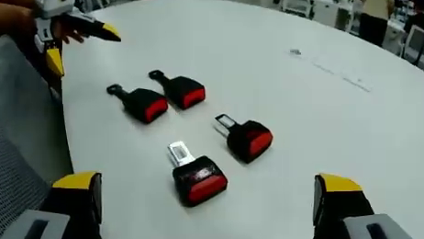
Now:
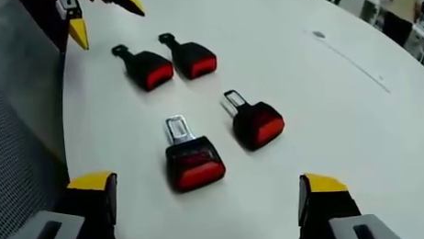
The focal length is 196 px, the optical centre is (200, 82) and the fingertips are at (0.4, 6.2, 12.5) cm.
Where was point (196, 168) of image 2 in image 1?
[201, 183]
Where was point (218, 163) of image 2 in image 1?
[221, 176]
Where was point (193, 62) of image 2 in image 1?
[183, 93]
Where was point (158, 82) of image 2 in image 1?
[155, 114]
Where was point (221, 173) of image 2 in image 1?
[224, 184]
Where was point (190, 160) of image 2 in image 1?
[195, 177]
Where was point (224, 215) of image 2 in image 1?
[229, 224]
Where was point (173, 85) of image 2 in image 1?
[169, 116]
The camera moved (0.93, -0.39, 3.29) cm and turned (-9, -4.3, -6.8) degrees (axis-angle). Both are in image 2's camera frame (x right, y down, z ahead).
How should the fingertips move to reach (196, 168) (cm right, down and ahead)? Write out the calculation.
Match in image 1: (201, 183)
Lens distortion: too large to triangulate
Depth ~ 17.0 cm
Right of the camera ~ -0.4 cm
Down from the camera ~ 8.0 cm
From the fingertips = (right, down, depth) - fingertips = (-0.4, 8.0, 17.0) - (0.4, 6.2, 12.5) = (-0.8, 1.8, 4.5) cm
If I closed now, would that point be between the fingertips? no
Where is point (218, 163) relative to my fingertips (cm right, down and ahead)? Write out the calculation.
Match in image 1: (221, 176)
Lens distortion: too large to triangulate
Depth ~ 17.7 cm
Right of the camera ~ 1.8 cm
Down from the camera ~ 7.8 cm
From the fingertips = (right, down, depth) - fingertips = (1.8, 7.8, 17.7) - (0.4, 6.2, 12.5) = (1.4, 1.6, 5.2) cm
If I closed now, would that point be between the fingertips? no
